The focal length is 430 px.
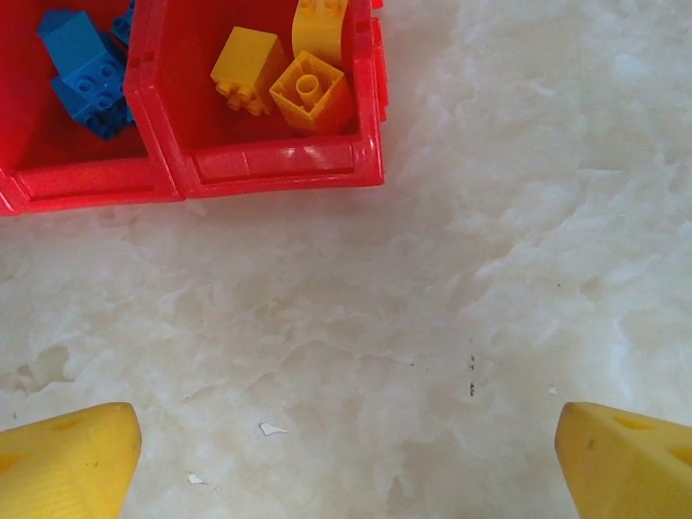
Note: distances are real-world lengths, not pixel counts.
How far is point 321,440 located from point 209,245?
13.9 cm

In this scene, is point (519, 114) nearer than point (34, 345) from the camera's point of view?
Yes

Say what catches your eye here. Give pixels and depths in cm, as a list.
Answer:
- red tray [270,163]: 23.5 cm

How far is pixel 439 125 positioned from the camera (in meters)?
0.266

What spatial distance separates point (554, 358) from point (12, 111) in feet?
1.160

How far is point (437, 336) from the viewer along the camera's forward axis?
235 millimetres

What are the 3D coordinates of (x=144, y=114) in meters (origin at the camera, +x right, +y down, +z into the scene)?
(-0.107, -0.079, 0.223)

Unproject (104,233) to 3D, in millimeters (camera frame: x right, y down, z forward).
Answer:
(-169, -22, 295)

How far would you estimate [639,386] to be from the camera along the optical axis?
0.210 meters

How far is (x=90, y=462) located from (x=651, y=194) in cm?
27.4

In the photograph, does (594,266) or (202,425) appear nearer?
(594,266)

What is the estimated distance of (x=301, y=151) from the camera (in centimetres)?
22.9

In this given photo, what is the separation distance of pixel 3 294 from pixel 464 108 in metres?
0.340

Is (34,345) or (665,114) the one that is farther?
(34,345)

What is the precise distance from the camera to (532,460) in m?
0.211

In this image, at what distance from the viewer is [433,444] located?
0.222 meters

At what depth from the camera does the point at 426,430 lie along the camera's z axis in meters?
0.224

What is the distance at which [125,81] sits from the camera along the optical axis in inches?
8.62
